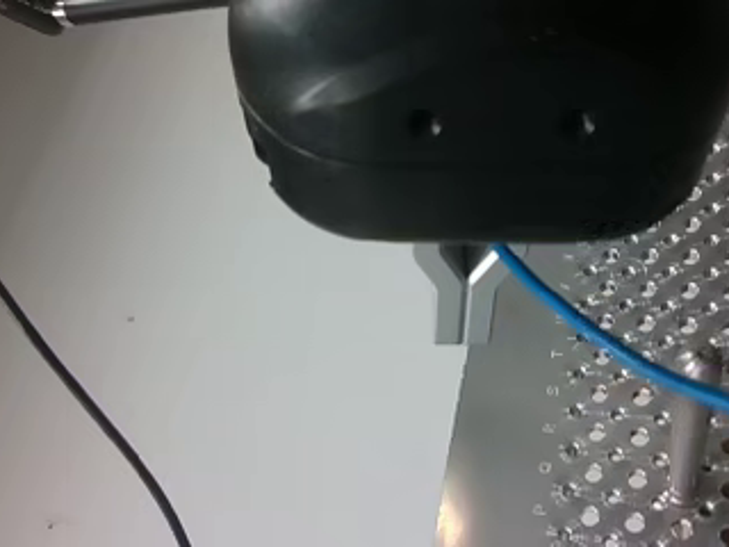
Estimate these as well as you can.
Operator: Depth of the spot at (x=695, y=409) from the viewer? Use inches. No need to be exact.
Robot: 8 inches
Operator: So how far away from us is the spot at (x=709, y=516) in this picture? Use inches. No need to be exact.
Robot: 12 inches
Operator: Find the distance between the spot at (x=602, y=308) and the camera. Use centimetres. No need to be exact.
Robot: 36 centimetres
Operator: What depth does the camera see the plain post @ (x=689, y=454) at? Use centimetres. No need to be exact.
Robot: 24 centimetres
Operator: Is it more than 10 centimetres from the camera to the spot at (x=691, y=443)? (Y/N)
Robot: Y
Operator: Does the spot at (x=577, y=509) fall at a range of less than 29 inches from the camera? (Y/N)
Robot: Y
